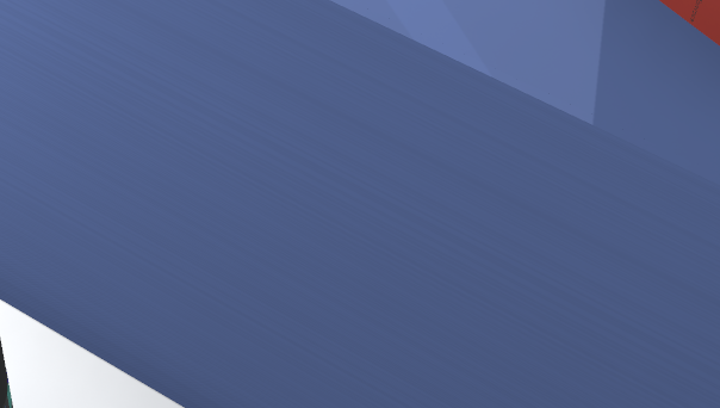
1. Let me know whether the spot at pixel x=39, y=220 is farther from the camera than 70 inches. Write 1 for yes and 0 for no.
0
2. I need to know which of the spot at pixel x=712, y=84 and the spot at pixel x=119, y=56 is farther from the camera.
spot at pixel x=119, y=56
3. the depth at the spot at pixel x=495, y=319? Answer in inches. Digits only.
21.5
4. Is the spot at pixel x=194, y=264 in excess of 20 inches from the lens? Write 1 for yes and 0 for no.
1
5. What's the spatial distance between the spot at pixel x=119, y=56 and the spot at pixel x=612, y=247? Answer in inches. Digits only.
8.1
